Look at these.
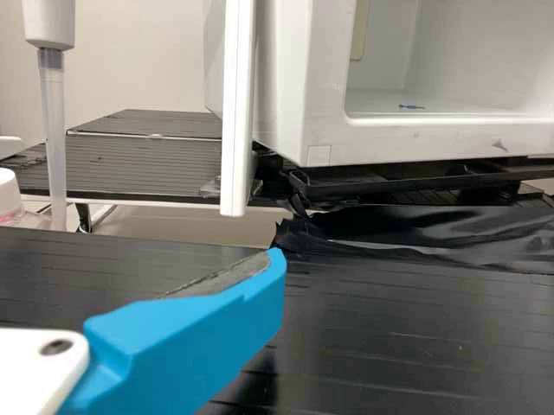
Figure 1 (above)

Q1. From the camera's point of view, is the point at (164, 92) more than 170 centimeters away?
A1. No.

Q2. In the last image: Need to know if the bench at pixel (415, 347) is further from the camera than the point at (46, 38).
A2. No.

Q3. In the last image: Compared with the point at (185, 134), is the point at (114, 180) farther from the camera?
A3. No.

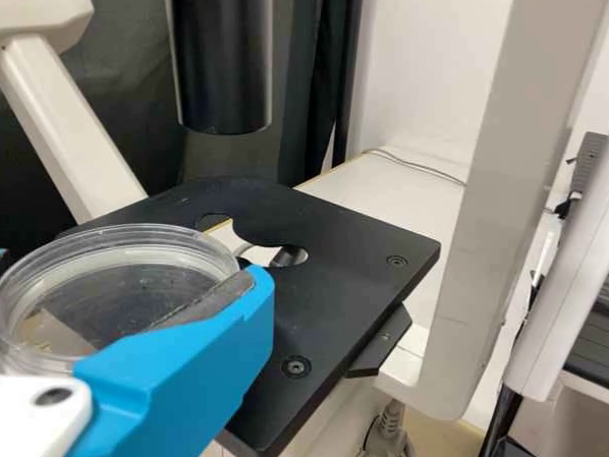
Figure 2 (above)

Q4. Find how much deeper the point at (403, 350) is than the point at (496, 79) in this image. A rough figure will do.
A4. 8 centimeters.

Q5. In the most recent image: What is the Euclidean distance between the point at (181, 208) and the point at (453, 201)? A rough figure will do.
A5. 60 centimeters.

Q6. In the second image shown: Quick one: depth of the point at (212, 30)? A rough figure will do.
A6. 19 centimeters.

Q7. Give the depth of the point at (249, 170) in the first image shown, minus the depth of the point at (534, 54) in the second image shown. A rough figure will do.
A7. 18 centimeters.

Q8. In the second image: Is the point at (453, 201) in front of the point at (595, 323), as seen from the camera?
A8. No.

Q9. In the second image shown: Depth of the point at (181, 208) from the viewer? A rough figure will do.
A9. 31 centimeters.

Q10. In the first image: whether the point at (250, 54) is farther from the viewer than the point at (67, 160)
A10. No.

